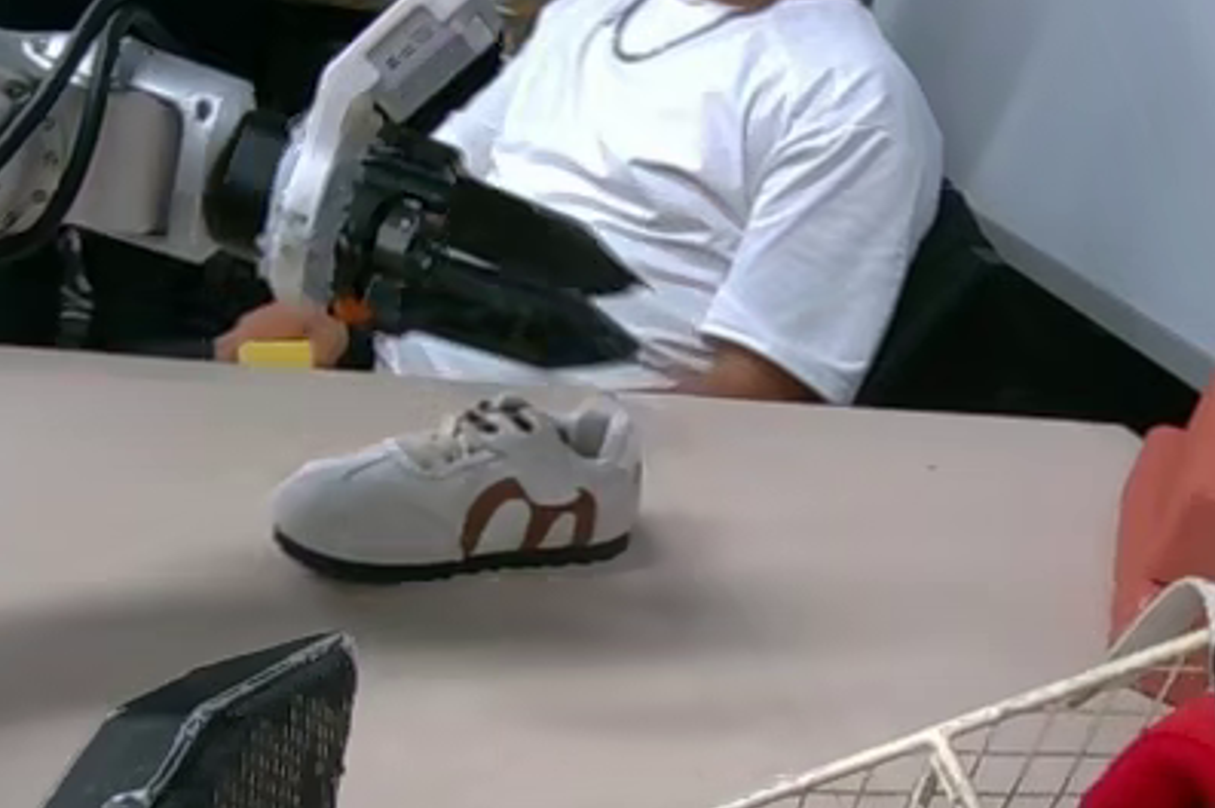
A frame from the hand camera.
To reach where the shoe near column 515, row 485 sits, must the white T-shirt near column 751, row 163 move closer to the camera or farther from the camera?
Closer

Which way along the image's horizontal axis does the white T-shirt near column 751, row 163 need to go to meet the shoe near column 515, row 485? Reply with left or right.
Left

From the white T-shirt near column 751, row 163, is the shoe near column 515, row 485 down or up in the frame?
Down

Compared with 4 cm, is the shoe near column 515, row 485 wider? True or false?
True

